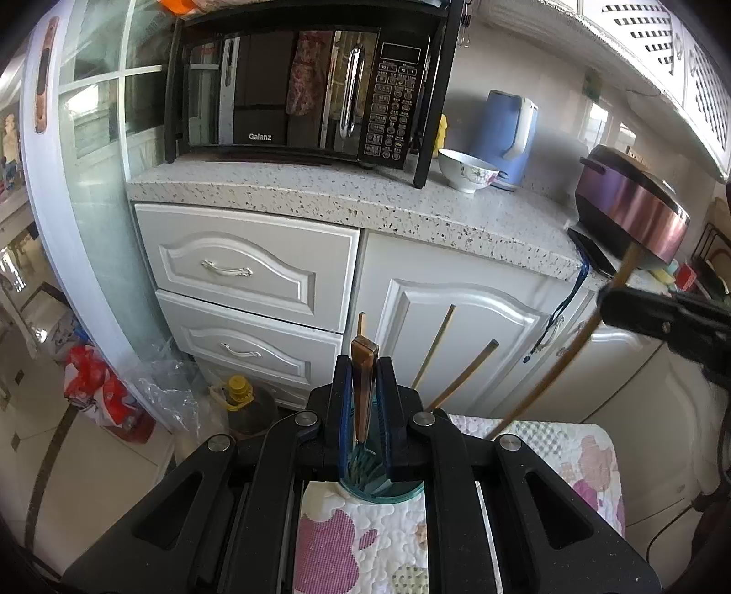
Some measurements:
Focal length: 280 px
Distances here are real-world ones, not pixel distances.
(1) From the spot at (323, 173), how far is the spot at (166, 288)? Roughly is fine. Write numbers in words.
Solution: Seventeen inches.
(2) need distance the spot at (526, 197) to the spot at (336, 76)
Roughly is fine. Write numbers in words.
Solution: Twenty-two inches.
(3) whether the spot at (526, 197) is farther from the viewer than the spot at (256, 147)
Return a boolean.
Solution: True
